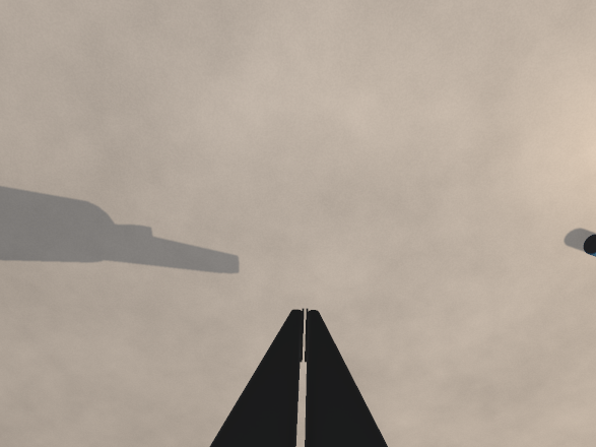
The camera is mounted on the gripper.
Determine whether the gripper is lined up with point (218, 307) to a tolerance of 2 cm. No.
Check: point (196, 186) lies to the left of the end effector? Yes.
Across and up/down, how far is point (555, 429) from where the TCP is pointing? Right: 16.5 cm / down: 11.9 cm.
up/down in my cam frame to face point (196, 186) Up.
